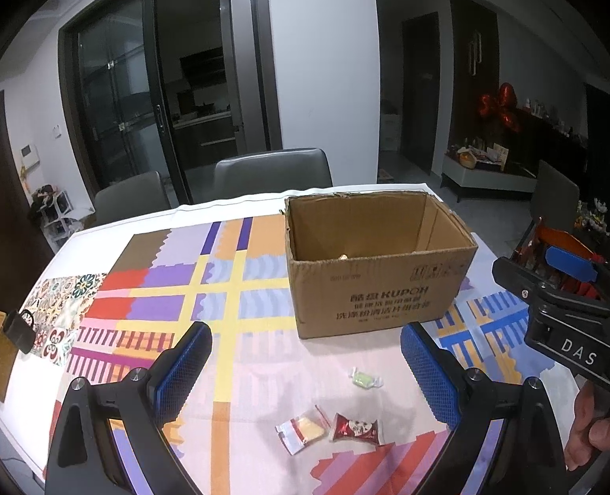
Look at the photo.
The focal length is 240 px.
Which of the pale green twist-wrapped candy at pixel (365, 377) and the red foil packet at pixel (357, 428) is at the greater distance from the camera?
The more distant is the pale green twist-wrapped candy.
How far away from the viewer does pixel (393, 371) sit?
That's 281 mm.
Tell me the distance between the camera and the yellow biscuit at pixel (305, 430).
Close to 222 mm.
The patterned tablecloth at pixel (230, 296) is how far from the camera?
Roughly 408 mm from the viewpoint.
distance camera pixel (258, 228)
About 573 mm.
